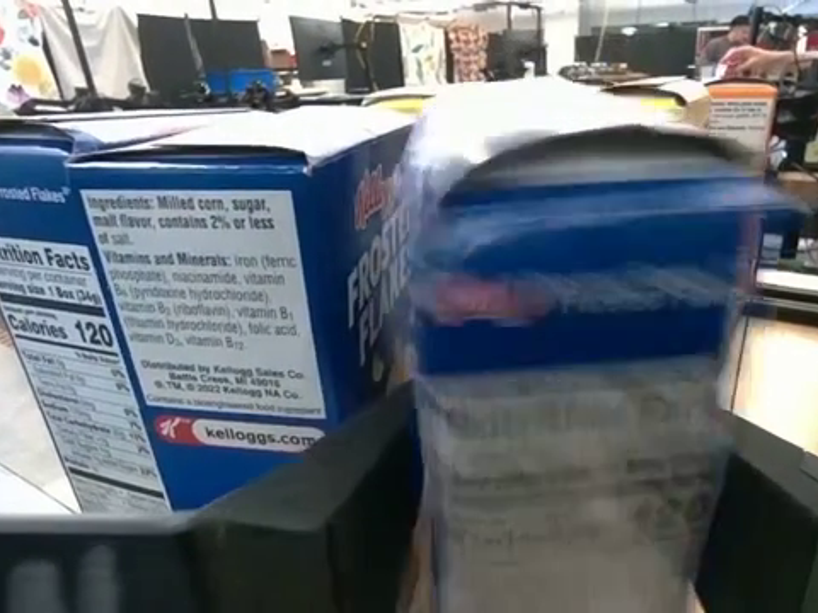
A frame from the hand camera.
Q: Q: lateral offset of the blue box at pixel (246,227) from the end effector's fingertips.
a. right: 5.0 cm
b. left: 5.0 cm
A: b
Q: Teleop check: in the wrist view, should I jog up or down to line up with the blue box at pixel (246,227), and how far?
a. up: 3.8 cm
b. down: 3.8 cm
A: a
